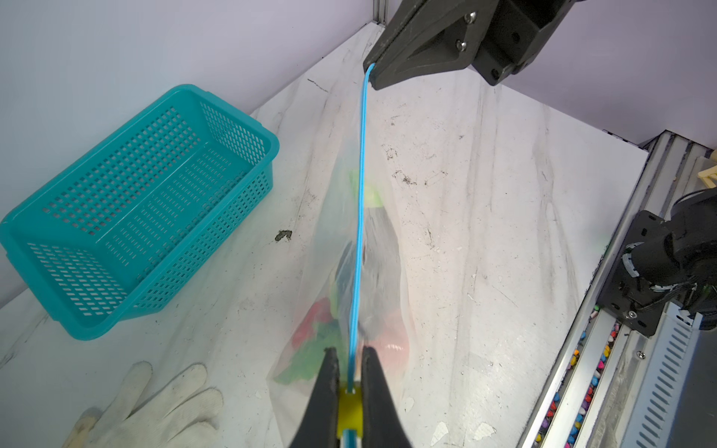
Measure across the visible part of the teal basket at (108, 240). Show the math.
True size: about 25.4 cm
Edge pixels: (100, 143), (196, 270)
Size in the image = sqrt((196 - 100)^2 + (270 - 143)^2) = 159 px
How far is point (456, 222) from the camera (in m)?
0.449
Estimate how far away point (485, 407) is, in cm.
33.5
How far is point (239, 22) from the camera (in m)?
0.487
